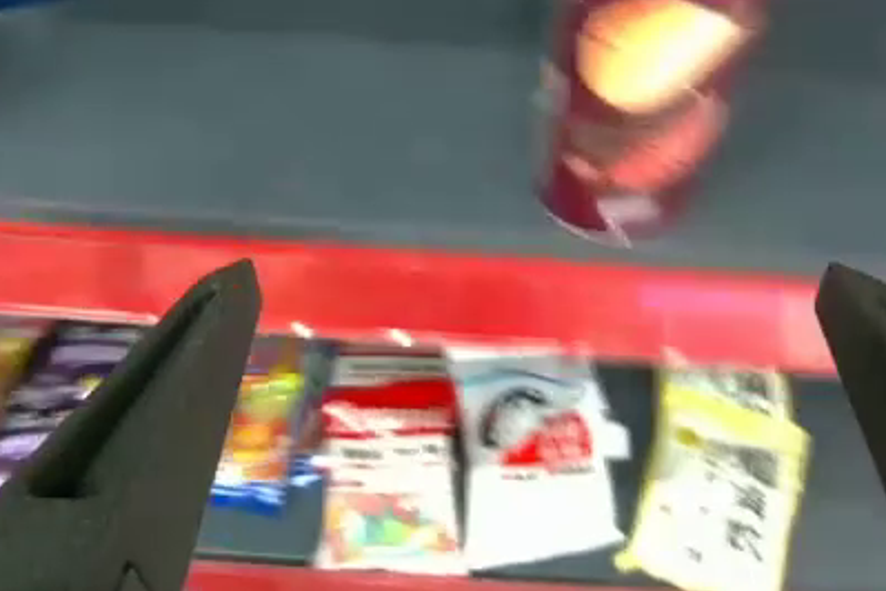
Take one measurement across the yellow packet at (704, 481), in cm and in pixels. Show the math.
Physical span ≈ 13.8 cm
Edges: (646, 467), (799, 506)
Apparent span = √((799 − 646)² + (506 − 467)²) = 158 px
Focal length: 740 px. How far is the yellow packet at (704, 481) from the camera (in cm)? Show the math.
Distance = focal length × physical span ÷ apparent span = 740 × 13.8 ÷ 158 = 64.6 cm
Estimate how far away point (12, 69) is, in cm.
36.2
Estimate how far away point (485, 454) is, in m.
0.655
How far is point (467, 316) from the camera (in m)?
0.303
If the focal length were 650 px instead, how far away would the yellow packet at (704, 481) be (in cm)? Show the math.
Distance = focal length × physical span ÷ apparent span = 650 × 13.8 ÷ 158 = 56.8 cm
